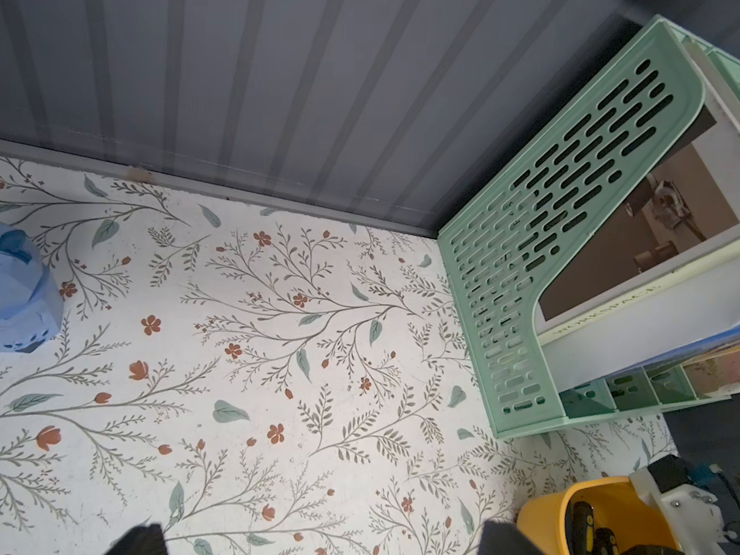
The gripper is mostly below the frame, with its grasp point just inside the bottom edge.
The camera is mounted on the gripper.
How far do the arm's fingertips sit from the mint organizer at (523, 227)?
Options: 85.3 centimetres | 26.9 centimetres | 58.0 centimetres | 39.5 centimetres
39.5 centimetres
